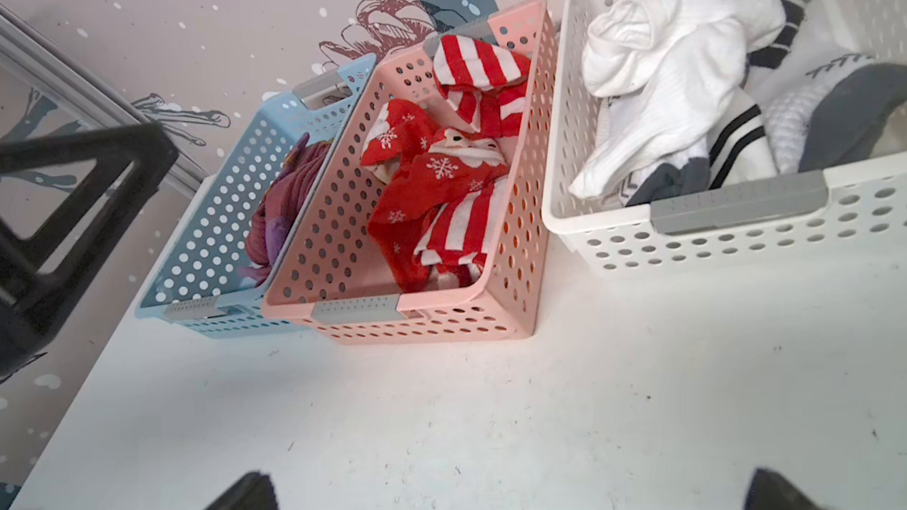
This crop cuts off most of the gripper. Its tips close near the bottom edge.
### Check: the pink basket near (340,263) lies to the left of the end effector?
Yes.

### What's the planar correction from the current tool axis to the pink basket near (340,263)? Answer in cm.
Move 15.7 cm left and 14.3 cm down.

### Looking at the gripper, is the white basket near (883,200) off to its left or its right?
From what I can see, right.

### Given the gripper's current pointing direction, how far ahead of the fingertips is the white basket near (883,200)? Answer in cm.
Close to 15.5 cm.

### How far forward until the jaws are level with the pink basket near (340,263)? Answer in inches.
Close to 12.5 in.

